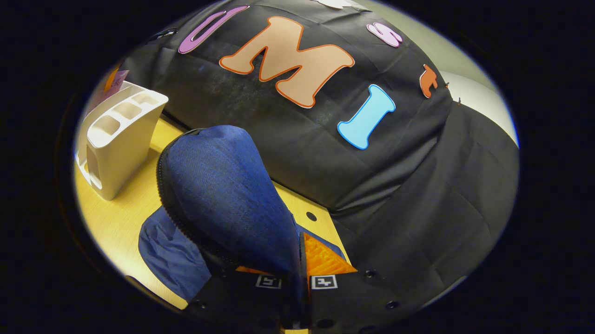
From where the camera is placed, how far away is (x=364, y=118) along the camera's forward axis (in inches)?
19.75

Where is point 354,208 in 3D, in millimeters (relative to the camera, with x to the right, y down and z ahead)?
(297, 227, 738)

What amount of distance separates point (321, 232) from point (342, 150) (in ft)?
1.13

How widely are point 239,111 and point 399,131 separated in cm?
68.1

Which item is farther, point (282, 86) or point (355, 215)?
point (355, 215)

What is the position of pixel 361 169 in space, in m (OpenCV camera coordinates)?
(0.276, -0.011, 0.614)

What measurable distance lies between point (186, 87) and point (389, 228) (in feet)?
4.08

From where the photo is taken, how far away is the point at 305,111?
460 millimetres

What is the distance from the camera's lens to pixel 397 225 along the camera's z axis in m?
0.68

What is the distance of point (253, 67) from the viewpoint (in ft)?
1.09

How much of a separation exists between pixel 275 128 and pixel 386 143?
47.8 cm

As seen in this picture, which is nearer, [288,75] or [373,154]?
[288,75]

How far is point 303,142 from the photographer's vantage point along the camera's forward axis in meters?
0.52

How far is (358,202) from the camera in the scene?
2.339 feet

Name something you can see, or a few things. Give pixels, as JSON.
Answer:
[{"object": "blue schoolbag", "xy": [223, 195]}]

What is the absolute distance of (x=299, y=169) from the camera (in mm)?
567

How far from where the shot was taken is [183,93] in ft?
1.18

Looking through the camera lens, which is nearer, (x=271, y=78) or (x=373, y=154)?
(x=271, y=78)
